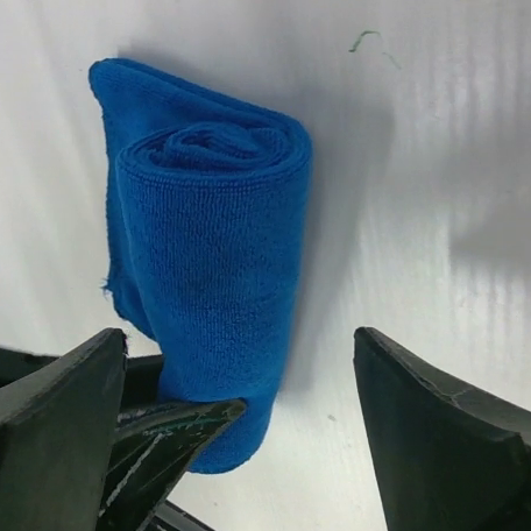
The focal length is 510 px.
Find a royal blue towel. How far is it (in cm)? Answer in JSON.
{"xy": [210, 155], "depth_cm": 16.3}
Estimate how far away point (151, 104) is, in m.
0.21
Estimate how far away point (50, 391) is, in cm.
9.5
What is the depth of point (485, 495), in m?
0.07
